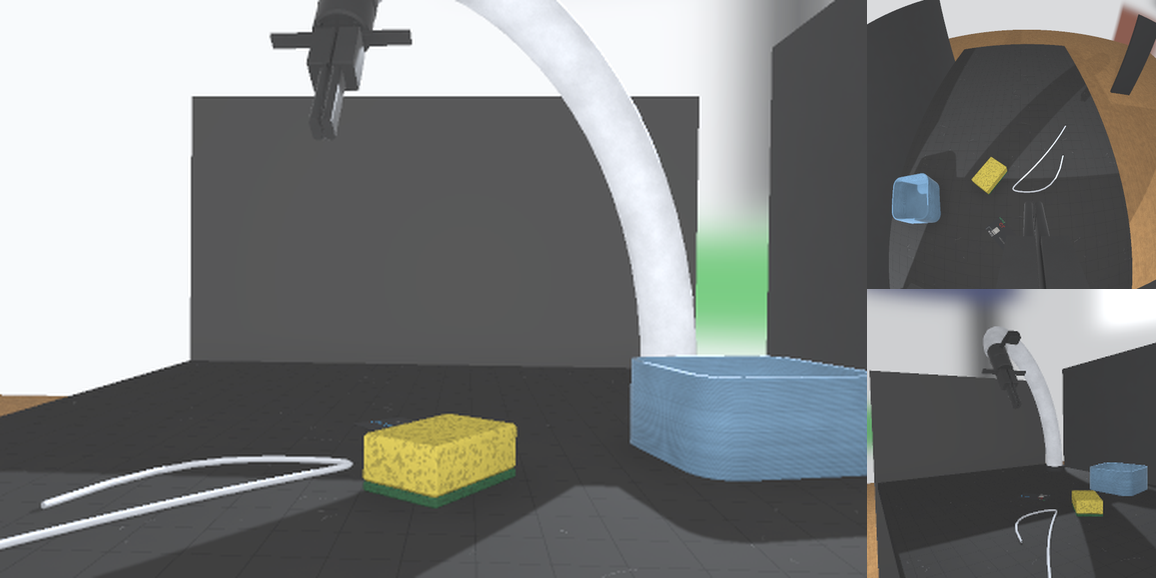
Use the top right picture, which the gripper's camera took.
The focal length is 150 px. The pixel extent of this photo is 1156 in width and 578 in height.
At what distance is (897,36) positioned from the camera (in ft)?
1.484

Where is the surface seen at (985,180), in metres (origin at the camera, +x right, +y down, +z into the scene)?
(-0.073, 0.098, 0.410)

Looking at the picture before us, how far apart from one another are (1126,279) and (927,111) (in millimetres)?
996

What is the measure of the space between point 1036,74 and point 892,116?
724 millimetres

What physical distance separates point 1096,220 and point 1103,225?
0.028 metres

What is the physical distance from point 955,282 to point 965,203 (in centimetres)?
24.4

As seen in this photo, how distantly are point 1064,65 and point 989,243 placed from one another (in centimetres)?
92.1

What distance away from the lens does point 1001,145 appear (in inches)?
20.10

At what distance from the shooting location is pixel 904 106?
61.1 centimetres

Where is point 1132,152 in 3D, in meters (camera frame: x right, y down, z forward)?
(1.251, 0.086, 1.248)

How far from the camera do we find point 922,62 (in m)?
0.693

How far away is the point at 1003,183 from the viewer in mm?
439

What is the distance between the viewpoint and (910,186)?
0.446 m

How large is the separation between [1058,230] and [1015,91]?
1.865 feet

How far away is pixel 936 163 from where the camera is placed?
0.491m

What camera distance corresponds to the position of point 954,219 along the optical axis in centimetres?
38.8

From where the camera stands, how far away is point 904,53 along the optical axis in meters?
0.535

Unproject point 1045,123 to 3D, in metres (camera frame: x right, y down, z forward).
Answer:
(0.124, -0.077, 0.548)
